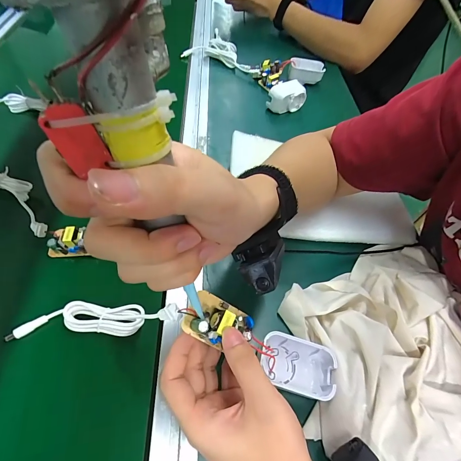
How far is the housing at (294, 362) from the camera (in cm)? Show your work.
Edge pixels: (260, 361), (336, 385)
Real size ≈ 7.5 cm
Size in the image = √((336 - 260)² + (385 - 361)²) = 80 px
Focal length ≈ 290 px
Depth = focal length × real size / size in the image = 290 × 7.5 / 80 = 27.2 cm
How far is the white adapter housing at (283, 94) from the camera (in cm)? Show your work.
Edge pixels: (268, 95), (306, 95)
Real size ≈ 7.1 cm
Size in the image = 306 - 268 = 38 px
Depth = focal length × real size / size in the image = 290 × 7.1 / 38 = 54.2 cm
